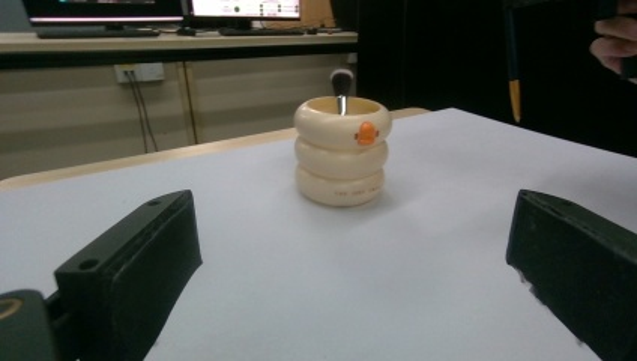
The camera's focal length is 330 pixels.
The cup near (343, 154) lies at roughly 0.315 metres from the camera.
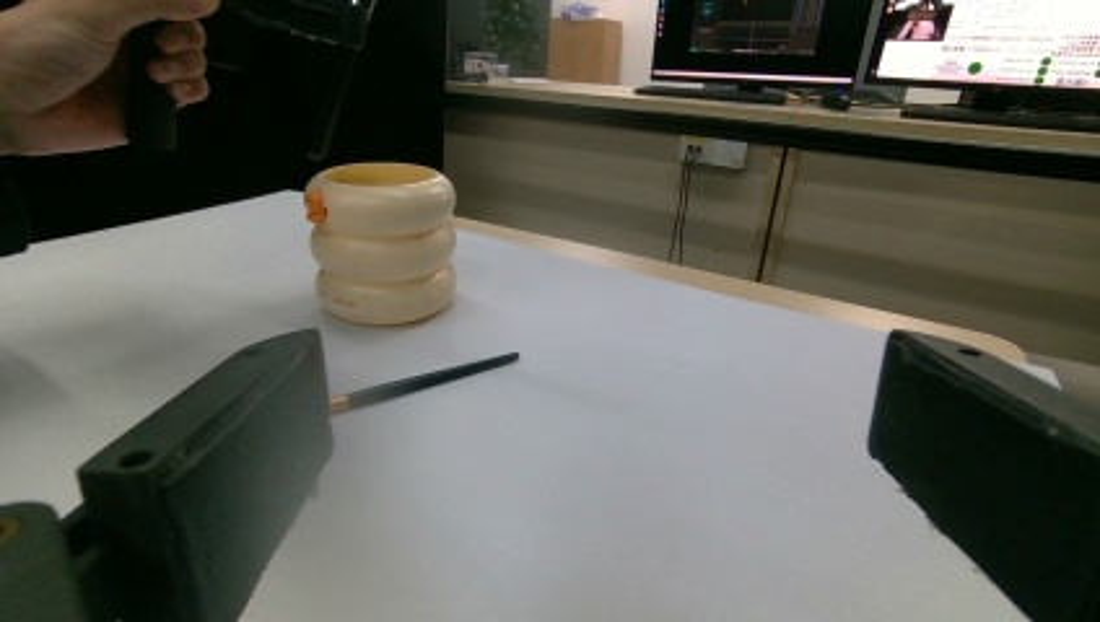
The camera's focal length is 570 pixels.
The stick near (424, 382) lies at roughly 0.332 metres from the camera.
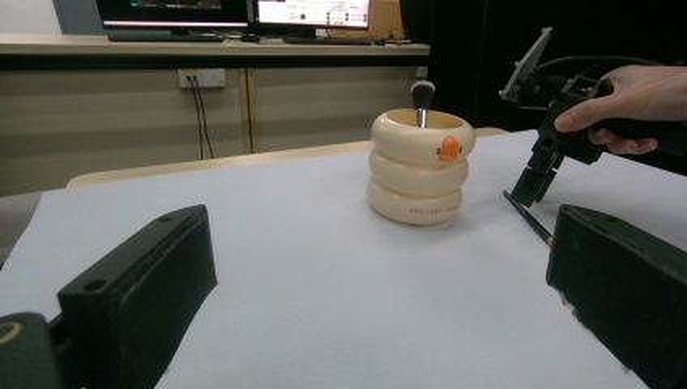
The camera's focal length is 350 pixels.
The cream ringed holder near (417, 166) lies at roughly 0.321 metres from the camera.
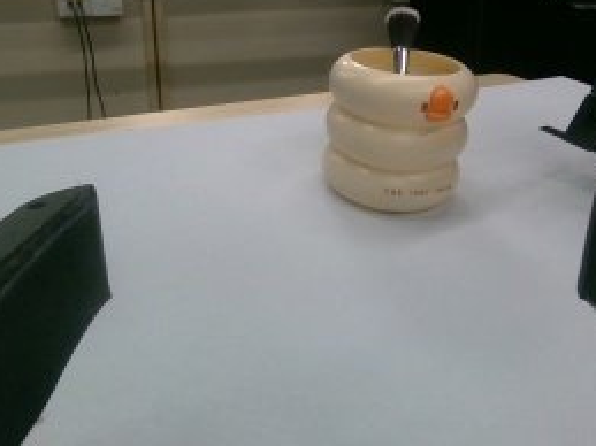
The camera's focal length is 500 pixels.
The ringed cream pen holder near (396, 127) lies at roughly 0.322 metres from the camera.
